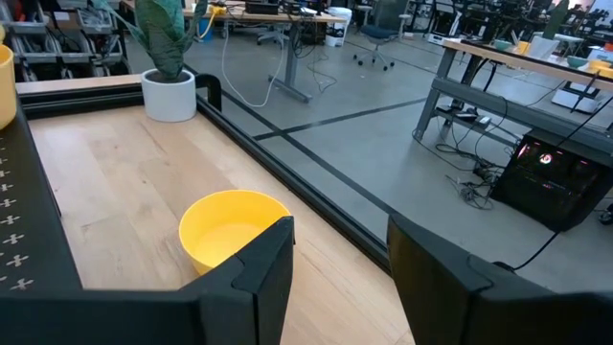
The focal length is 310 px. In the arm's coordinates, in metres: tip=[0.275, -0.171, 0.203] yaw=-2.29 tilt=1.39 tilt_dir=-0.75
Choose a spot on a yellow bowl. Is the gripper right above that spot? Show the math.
Yellow bowl: pixel (231, 216)
Going straight down, the gripper lands: below the picture
Gap right in the picture ≈ -0.084 m
Gap up in the picture ≈ 0.217 m
Picture right, in the arm's axes = (cos(yaw), sin(yaw)) = (cos(-2.29), sin(-2.29)) = (-0.659, -0.752)
Picture up, in the arm's axes = (-sin(yaw), cos(yaw)) = (0.752, -0.659)
Move = gap right × picture right + gap up × picture up = -0.084 × (-0.659, -0.752) + 0.217 × (0.752, -0.659) = (0.219, -0.080) m
New position = tip + move = (0.275, -0.171) + (0.219, -0.080) = (0.494, -0.251) m
Length of the move = √(0.219² + (-0.080)²) = 0.233 m
Lined up (within 0.02 m)? 0.233 ≥ 0.02, so no
